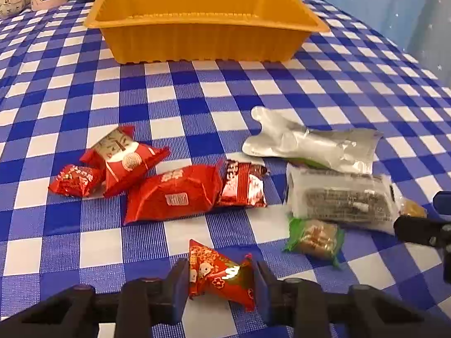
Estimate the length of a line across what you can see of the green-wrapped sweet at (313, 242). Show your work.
True size: about 2.3 cm
Opposite edges: (310, 256), (319, 220)
Apparent size = sqrt((319 - 310)^2 + (256 - 220)^2) = 37 px
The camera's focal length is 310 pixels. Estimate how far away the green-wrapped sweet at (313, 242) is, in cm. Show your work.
Distance = focal length * true size / apparent size = 310 * 2.3 / 37 = 19.3 cm
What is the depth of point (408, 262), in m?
0.193
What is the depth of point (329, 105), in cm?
31.0
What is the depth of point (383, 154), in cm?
26.7
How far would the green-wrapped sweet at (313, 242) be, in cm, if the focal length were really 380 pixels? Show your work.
Distance = focal length * true size / apparent size = 380 * 2.3 / 37 = 23.6 cm
